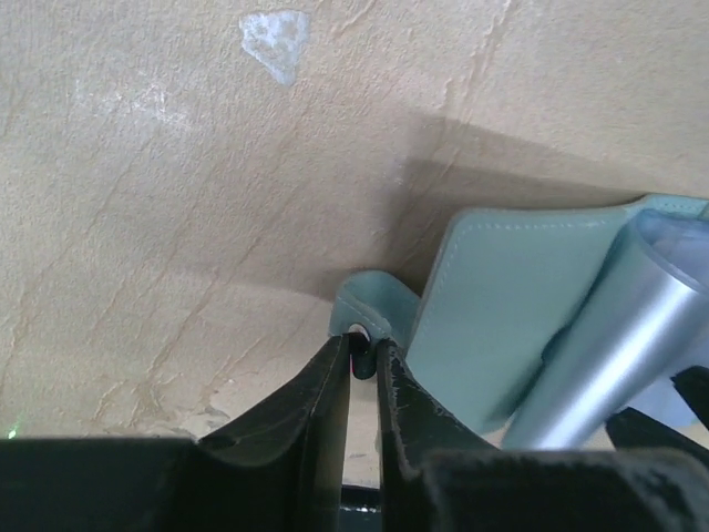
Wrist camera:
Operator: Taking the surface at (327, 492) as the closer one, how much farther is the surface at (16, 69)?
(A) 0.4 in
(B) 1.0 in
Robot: (B) 1.0 in
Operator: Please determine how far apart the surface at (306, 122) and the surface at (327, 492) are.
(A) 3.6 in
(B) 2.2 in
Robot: (A) 3.6 in
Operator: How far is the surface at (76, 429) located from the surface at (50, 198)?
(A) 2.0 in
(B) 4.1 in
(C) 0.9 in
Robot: (B) 4.1 in
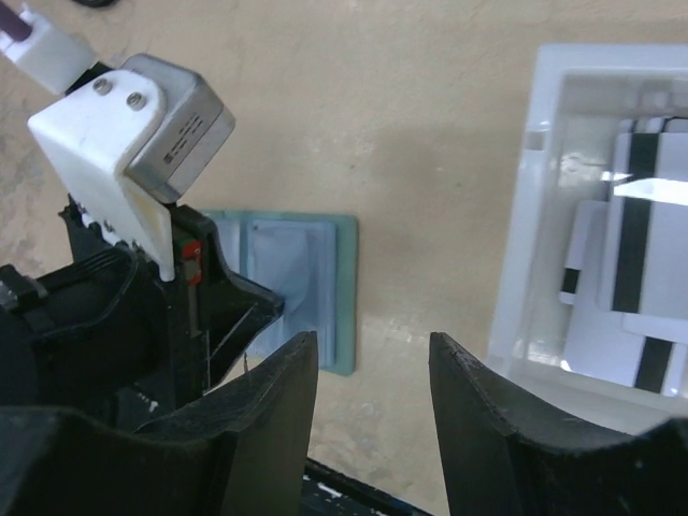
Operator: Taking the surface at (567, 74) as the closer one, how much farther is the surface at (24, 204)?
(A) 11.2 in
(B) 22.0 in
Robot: (A) 11.2 in
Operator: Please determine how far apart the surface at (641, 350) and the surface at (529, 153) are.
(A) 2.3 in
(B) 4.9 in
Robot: (B) 4.9 in
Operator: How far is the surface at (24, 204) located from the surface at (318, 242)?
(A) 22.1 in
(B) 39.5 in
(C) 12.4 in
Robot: (C) 12.4 in
